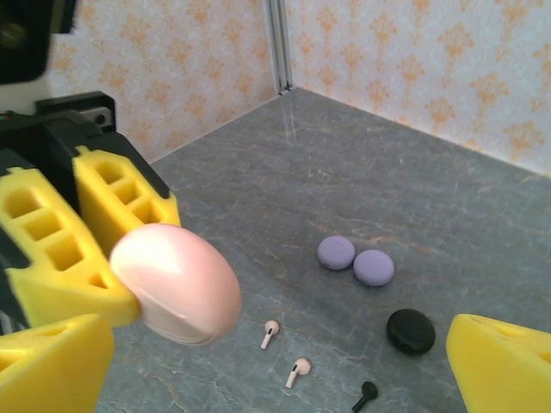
> The gripper must shift which way to line up with the black earbud seen at x=366, y=394, left or right?
right
> In tool terms, how much left/right and up/down until the tool tip points at the pinkish-white earbuds seen at x=270, y=332?
1.0 cm to the left, then 23.0 cm down
> How far ahead along the tool axis is the black earbud seen at x=366, y=394 from the TCP?
14.2 cm
